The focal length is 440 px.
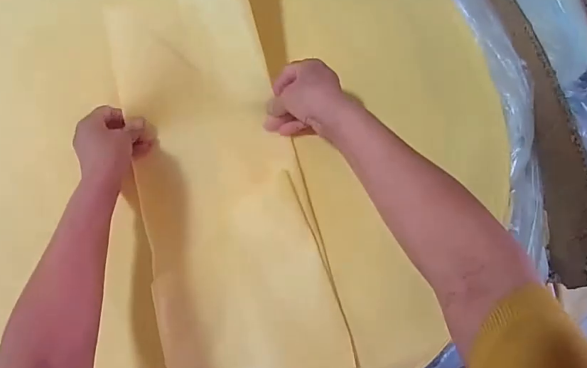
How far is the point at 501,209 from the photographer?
0.489 meters

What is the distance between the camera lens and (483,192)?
0.518 meters

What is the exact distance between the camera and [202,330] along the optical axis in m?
0.433

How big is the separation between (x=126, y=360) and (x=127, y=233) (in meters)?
0.143

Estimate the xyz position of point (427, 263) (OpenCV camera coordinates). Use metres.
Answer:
(0.106, 0.062, 0.329)

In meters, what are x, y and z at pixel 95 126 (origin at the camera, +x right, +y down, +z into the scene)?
(-0.205, -0.058, 0.419)

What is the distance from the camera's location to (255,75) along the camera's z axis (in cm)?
50.3

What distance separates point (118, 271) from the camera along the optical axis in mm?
449

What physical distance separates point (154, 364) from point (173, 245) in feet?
0.433

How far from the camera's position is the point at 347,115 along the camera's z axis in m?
0.391

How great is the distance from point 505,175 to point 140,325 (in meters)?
0.458

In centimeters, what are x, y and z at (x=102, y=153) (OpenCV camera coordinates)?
(-18.8, -2.8, 40.4)

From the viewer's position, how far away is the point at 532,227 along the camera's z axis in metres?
0.482

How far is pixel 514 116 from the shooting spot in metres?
0.496

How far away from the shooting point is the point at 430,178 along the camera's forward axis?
34.8 cm

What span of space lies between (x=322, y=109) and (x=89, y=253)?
0.807ft
